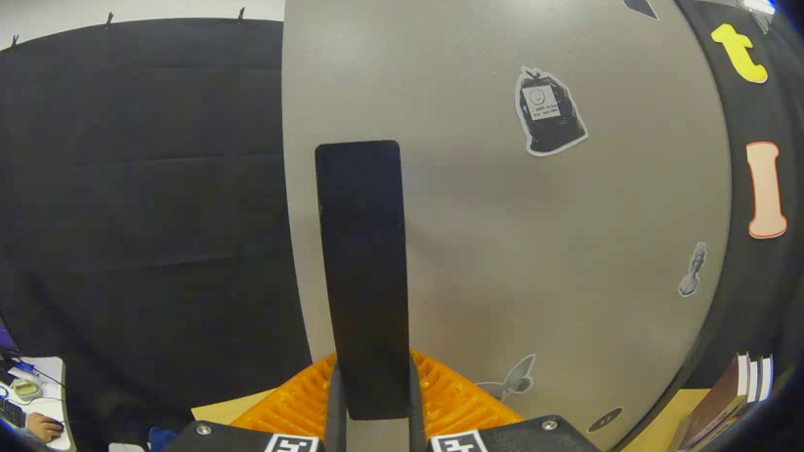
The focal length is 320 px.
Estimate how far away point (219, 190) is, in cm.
89.9
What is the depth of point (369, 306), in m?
0.12
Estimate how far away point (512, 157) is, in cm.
14.4
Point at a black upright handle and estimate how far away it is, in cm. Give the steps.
Location: (361, 244)
Endpoints: (326, 284), (406, 278)
Apparent span = √((406 - 326)² + (284 - 278)²) = 80 px
True span ≈ 3.0 cm
Distance = focal length × true span / apparent span = 320 × 3.0 / 80 = 12.0 cm
